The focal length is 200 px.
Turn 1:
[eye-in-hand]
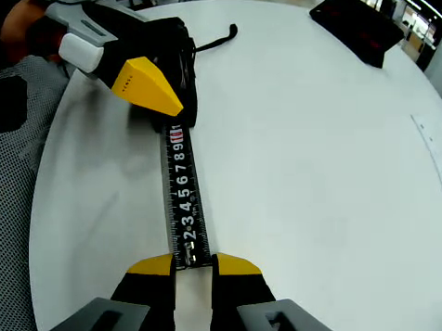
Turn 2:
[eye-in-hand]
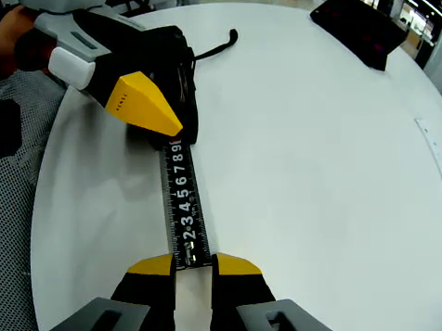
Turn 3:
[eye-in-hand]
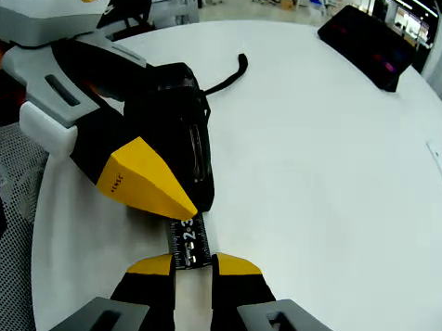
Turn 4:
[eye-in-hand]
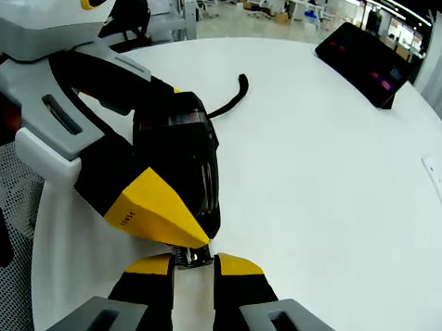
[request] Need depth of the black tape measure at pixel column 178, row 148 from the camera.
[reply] 3.6 inches
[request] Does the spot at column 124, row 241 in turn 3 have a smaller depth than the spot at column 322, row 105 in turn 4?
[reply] Yes
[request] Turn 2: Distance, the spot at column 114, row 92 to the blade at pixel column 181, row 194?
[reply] 3.1 inches
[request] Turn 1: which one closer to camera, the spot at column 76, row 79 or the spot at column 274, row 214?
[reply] The spot at column 274, row 214
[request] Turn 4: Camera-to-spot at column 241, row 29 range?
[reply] 97.1 inches
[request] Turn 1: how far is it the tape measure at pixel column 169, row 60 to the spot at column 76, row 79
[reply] 7.9 inches
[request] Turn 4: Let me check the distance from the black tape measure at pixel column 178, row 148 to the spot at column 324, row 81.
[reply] 13.3 inches
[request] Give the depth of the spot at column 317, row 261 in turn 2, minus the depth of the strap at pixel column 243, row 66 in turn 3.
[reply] -4.5 inches
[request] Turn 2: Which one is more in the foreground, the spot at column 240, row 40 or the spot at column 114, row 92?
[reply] The spot at column 114, row 92
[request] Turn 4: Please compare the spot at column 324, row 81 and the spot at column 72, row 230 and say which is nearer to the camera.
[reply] The spot at column 72, row 230
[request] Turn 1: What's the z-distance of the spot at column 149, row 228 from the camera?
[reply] 5.3 inches
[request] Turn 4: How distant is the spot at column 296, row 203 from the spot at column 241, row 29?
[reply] 123.1 inches
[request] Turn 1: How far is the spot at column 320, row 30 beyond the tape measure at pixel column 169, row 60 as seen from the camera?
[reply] 7.4 inches
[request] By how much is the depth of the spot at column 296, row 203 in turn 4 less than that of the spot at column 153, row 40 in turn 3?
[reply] 6.3 inches
